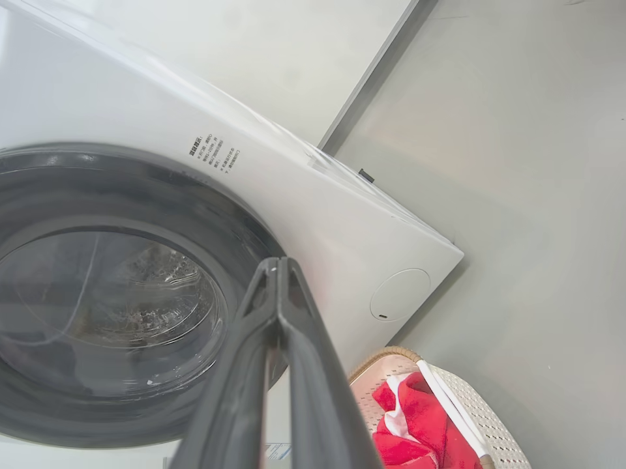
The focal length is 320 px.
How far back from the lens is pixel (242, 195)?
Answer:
about 38.8 cm
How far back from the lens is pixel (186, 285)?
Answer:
about 46.1 cm
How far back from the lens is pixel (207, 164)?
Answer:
about 36.0 cm
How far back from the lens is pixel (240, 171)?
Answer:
about 37.6 cm
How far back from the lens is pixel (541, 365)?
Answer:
about 41.5 cm
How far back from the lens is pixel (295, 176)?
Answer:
about 40.1 cm
